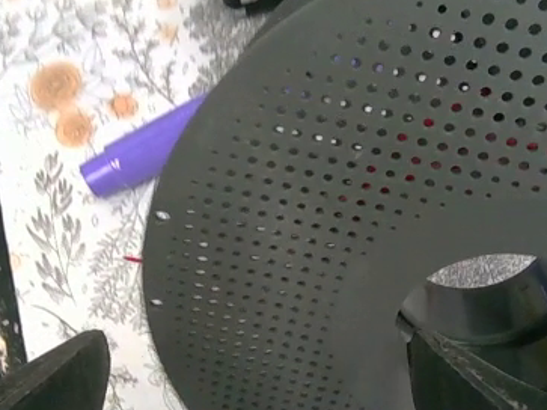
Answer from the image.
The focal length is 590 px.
For this image, is pixel (540, 216) less than 0.3 metres away from the camera? yes
Is pixel (232, 183) more than 0.1 metres from where the picture was taken? yes
Is pixel (70, 351) nearer to the point the photo was taken from than pixel (9, 18)? yes
I need the actual distance from pixel (9, 18) to pixel (540, 216), not the on-screen one. 0.446 metres
Quick sanity check: pixel (445, 100) more than 0.06 metres out from the camera? yes
How far would I have to move to get from pixel (237, 357) to pixel (247, 258) in a straight line? 0.036 metres
